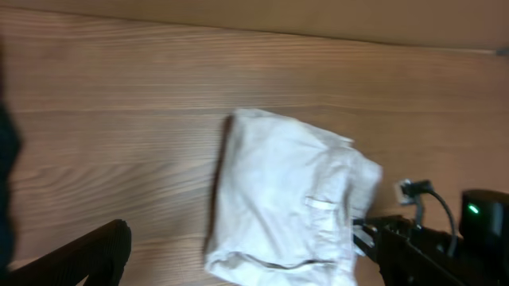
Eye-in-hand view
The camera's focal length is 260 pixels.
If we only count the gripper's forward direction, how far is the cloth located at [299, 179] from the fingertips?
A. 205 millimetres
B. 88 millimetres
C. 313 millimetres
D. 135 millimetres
C.
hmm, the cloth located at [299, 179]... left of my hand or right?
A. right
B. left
A.
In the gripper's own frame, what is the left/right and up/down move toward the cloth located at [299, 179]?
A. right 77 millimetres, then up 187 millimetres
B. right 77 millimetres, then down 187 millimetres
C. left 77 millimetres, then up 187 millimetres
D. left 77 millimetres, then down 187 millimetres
B.
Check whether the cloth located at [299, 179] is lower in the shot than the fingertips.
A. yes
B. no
B.
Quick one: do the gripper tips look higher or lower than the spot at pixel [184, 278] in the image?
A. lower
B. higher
B.
